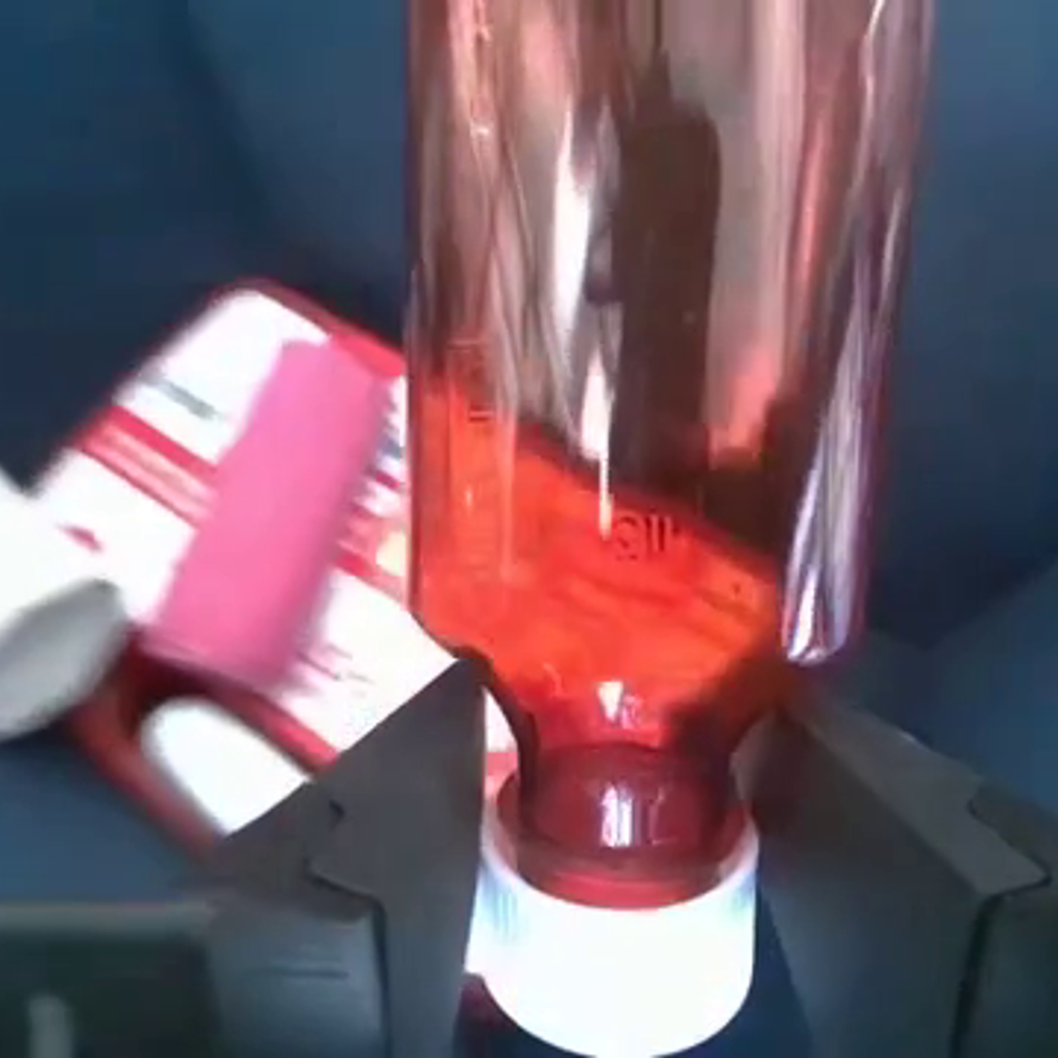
How wide does the magenta block measure? In centimetres, please.
Approx. 4.2 cm
Along whichever side is longest, how long is the magenta block? In centimetres, please.
Approx. 11.6 cm
